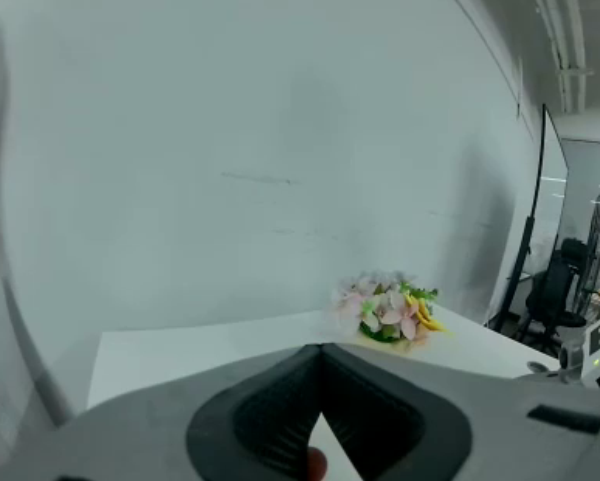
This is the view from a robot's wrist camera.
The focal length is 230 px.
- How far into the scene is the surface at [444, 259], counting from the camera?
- ~41.0 in
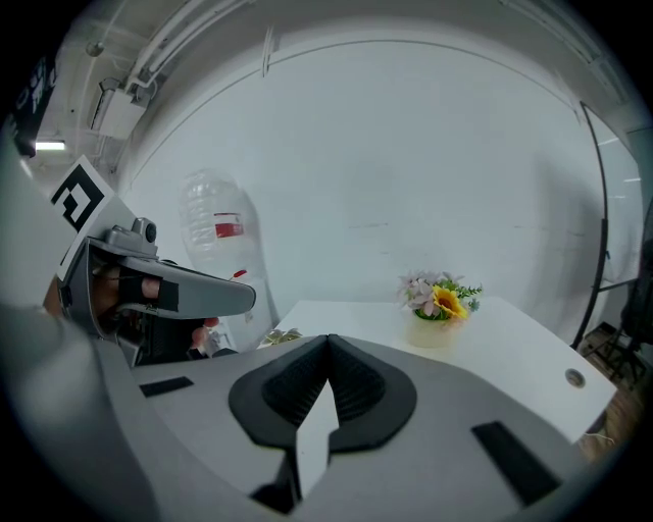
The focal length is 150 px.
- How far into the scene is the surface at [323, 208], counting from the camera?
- ~25.1 in
